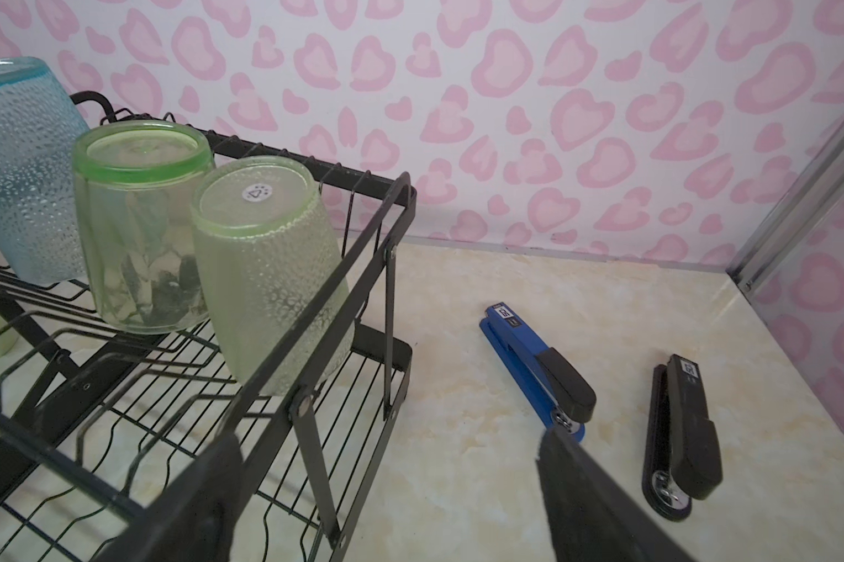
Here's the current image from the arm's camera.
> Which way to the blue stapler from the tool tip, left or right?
right
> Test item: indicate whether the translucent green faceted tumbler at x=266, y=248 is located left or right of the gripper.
left
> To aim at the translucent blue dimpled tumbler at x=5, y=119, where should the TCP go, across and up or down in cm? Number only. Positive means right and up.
[-20.3, 5.3]
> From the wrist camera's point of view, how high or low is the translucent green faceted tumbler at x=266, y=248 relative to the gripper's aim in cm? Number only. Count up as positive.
1.8
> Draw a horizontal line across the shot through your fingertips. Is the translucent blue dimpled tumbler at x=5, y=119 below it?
no
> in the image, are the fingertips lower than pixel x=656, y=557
no
